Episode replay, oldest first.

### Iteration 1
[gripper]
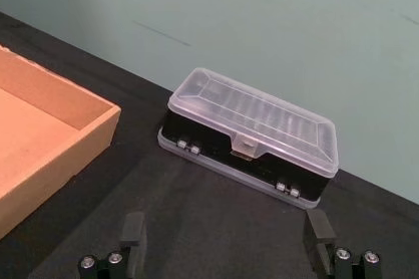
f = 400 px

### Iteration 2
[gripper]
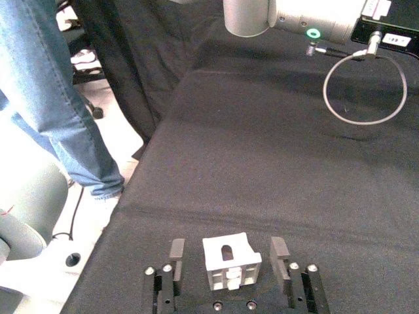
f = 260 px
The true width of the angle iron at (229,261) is 3 cm.
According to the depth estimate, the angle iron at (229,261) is 16 cm from the camera.
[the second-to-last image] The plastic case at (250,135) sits 34 cm from the camera.
